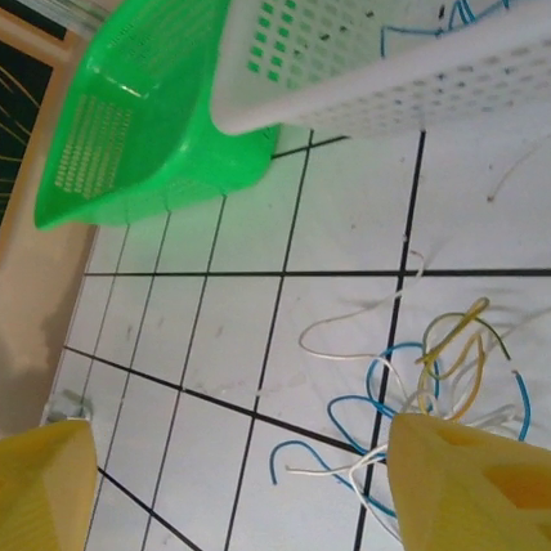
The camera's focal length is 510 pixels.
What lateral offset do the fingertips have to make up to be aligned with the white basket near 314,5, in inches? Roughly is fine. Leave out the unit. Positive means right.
+2

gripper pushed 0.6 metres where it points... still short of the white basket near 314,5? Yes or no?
No

